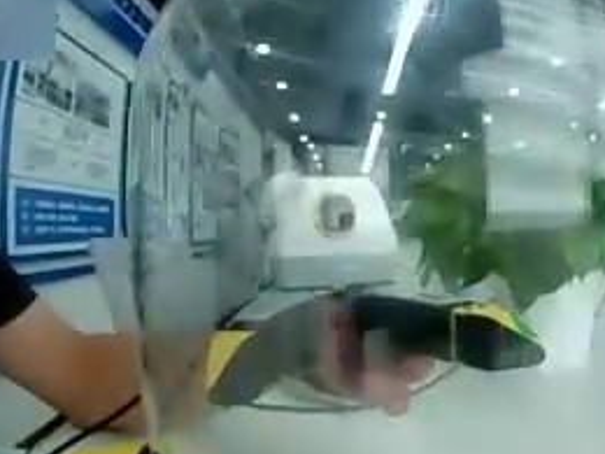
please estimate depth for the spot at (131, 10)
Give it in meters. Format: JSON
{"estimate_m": 2.990}
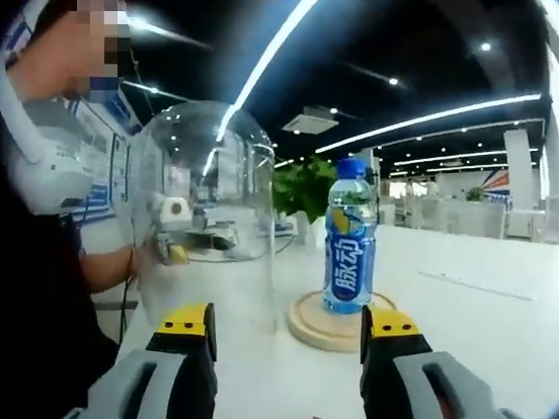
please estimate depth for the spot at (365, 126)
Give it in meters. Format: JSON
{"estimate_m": 4.111}
